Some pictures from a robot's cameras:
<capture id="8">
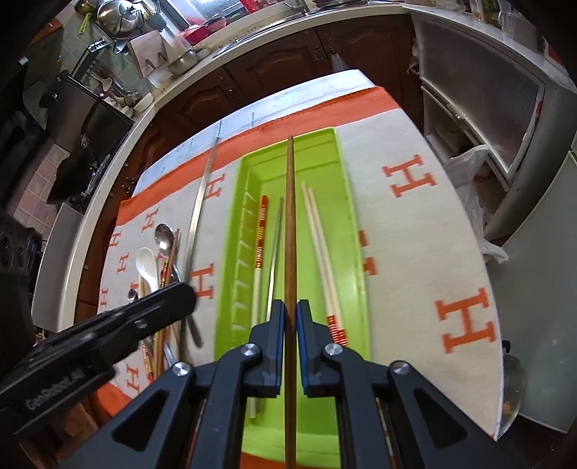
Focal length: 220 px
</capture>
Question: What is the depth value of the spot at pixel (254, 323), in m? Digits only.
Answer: 0.192

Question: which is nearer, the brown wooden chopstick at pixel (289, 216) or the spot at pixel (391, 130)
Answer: brown wooden chopstick at pixel (289, 216)

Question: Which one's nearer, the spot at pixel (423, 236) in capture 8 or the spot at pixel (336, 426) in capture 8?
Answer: spot at pixel (336, 426) in capture 8

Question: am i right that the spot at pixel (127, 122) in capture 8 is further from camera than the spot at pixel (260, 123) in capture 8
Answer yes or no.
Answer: Yes.

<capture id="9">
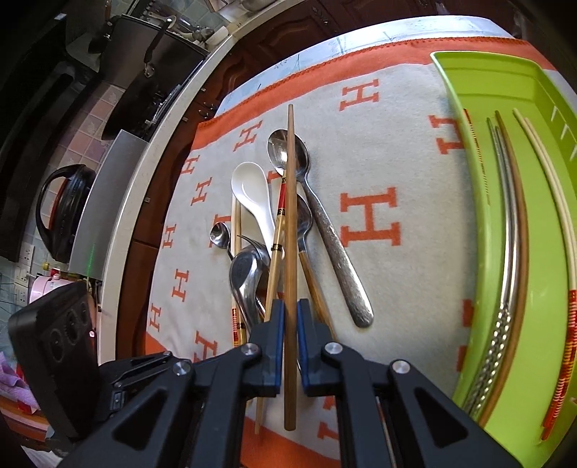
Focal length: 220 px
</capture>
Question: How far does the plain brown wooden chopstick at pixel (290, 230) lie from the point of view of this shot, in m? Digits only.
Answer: 0.130

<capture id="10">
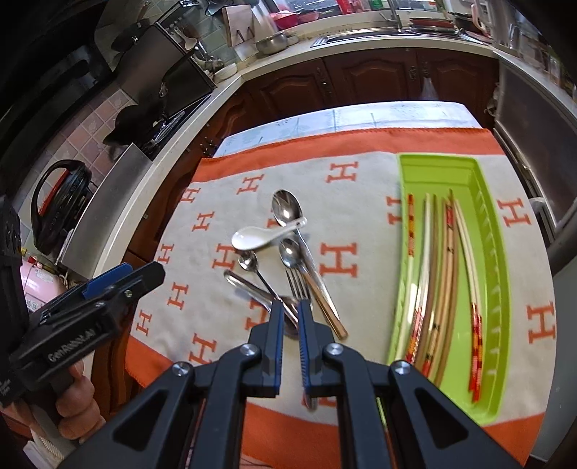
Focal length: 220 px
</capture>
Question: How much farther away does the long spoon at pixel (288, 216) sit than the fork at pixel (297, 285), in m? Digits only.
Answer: 0.043

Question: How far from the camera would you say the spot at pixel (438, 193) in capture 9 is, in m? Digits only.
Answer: 0.120

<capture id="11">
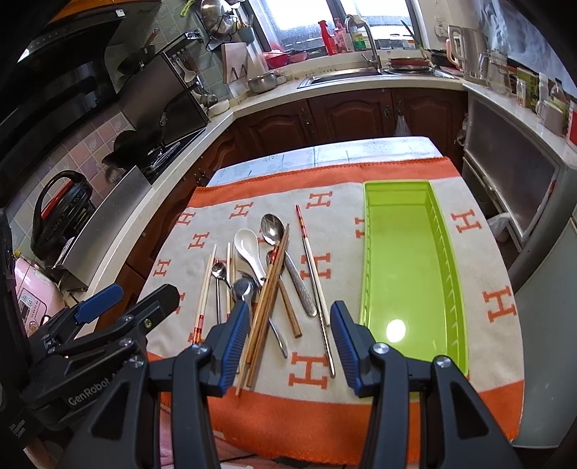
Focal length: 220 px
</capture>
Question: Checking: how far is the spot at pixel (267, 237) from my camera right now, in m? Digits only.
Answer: 0.368

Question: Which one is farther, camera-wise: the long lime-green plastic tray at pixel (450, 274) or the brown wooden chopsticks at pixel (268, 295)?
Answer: brown wooden chopsticks

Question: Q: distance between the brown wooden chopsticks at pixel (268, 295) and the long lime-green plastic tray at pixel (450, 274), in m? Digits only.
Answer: 0.235

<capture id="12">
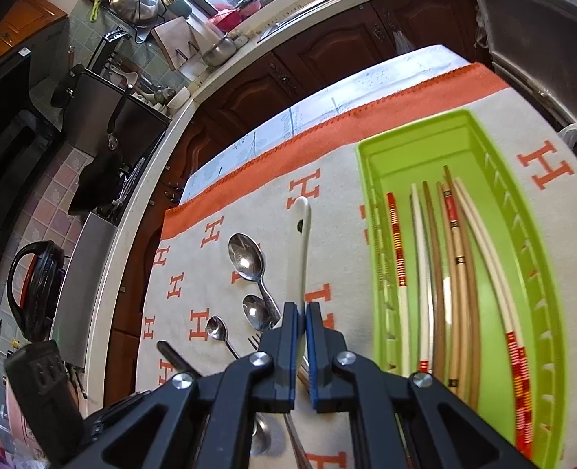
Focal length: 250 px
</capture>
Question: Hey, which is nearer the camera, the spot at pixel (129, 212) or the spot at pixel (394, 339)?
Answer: spot at pixel (394, 339)

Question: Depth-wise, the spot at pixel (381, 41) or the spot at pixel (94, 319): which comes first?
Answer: spot at pixel (94, 319)

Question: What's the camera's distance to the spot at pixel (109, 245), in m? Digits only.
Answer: 0.480

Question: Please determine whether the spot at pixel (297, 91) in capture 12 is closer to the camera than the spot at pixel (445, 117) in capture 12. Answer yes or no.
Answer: No.

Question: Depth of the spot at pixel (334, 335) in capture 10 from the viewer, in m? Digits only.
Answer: 0.207

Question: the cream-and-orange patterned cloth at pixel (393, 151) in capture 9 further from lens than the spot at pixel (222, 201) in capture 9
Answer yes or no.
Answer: No.

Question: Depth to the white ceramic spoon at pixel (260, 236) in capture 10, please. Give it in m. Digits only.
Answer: 0.305

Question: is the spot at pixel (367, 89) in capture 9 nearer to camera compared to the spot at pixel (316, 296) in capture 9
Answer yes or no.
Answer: No.

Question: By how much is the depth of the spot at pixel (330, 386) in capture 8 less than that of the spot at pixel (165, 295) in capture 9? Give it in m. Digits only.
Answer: 0.240

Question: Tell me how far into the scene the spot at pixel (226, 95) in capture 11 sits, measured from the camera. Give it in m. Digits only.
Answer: 0.925

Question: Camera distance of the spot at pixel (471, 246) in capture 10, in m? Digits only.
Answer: 0.184

